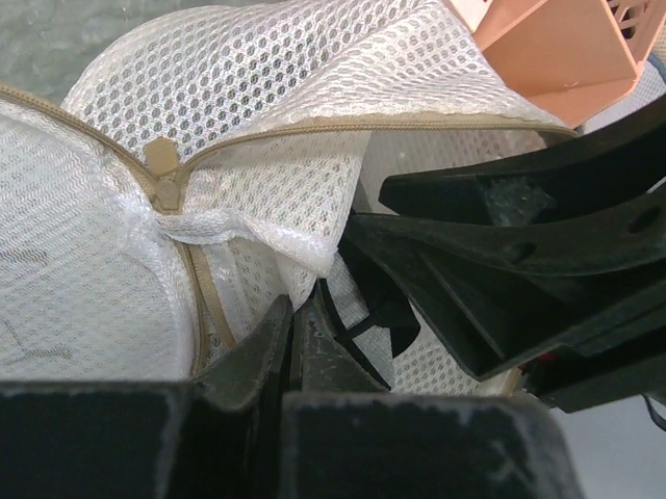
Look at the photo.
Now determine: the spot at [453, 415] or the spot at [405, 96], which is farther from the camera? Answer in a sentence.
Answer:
Measured from the camera, the farther of the spot at [453, 415] and the spot at [405, 96] is the spot at [405, 96].
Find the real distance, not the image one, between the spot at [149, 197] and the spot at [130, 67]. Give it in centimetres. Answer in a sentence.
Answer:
Going straight from the spot at [149, 197] to the spot at [130, 67] covers 4.6 cm.
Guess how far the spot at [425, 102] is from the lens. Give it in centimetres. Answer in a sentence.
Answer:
The spot at [425, 102] appears at a camera distance of 14.5 cm.
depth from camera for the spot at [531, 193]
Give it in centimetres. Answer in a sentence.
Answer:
Relative to the camera, the spot at [531, 193] sits at a depth of 15.9 cm.
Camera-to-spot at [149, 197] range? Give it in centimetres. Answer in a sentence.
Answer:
Seen from the camera, the spot at [149, 197] lies at a depth of 14.1 cm.
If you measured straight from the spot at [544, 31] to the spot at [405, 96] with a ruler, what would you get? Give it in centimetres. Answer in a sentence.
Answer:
A string stretched from the spot at [544, 31] to the spot at [405, 96] would measure 18.7 cm.
